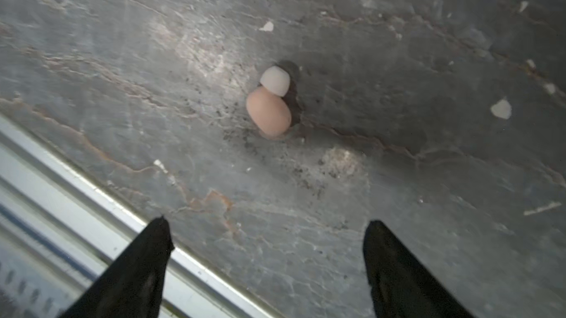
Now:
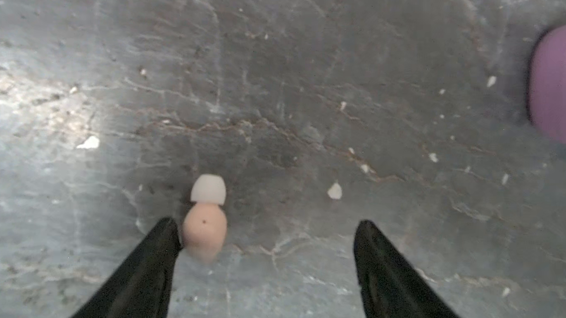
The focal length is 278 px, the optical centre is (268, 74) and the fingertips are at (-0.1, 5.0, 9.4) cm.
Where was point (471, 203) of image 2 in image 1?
out of view
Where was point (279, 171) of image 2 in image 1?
[430, 74]
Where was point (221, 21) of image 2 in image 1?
out of view
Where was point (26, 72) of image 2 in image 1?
out of view
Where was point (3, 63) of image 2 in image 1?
out of view
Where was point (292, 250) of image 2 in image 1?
[439, 161]
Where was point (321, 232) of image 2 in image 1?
[477, 152]
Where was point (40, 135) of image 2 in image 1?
[237, 17]
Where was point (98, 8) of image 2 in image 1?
out of view
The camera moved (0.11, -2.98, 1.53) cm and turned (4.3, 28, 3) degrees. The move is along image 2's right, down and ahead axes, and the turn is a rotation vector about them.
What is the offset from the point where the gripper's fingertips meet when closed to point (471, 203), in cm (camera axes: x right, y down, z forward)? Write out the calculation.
In image 1: out of view, so can't triangulate
Depth ≈ 15.3 cm
Right of the camera ≈ 11.3 cm
Down from the camera ≈ 6.6 cm
From the fingertips = (right, down, depth) − fingertips = (11.3, 6.6, 15.3) − (-0.1, 5.0, 9.4) = (11.4, 1.6, 5.9) cm
If I closed now, would that point be between the fingertips? no
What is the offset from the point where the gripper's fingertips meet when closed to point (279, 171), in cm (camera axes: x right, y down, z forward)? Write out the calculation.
In image 1: (430, 74)
Lens distortion: small
Corrected for the turn = (430, 74) rotated by (-4.3, -28, -3) degrees = (279, 90)
Parallax in y = 90 − 171 = -81 px
Pixels from centre = 90 − 74 = 16 px
Depth = (focal length × move down − pixels from centre × move ahead) / parallax = (278 × (-2.98) − 16 × 1.53) / (-81) = (-828.44 − 24.48) / (-81) = -852.92 / (-81) = 10.5 cm
Right of the camera ≈ 0.4 cm
Down from the camera ≈ 3.4 cm
From the fingertips = (right, down, depth) − fingertips = (0.4, 3.4, 10.5) − (-0.1, 5.0, 9.4) = (0.5, -1.6, 1.1) cm
If I closed now, would that point be between the fingertips? no
